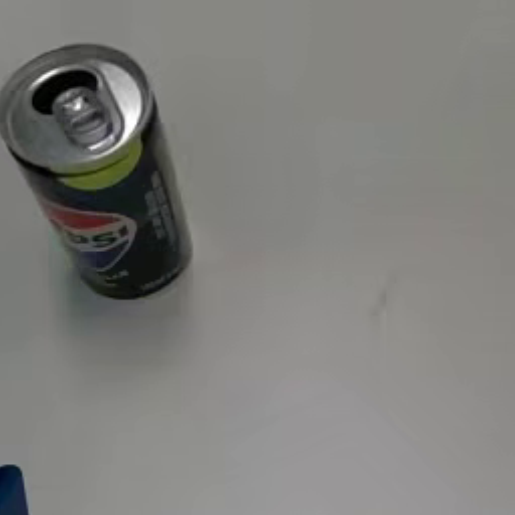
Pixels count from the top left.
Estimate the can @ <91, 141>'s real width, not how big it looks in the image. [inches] 2 in.
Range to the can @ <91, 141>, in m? 0.25 m.
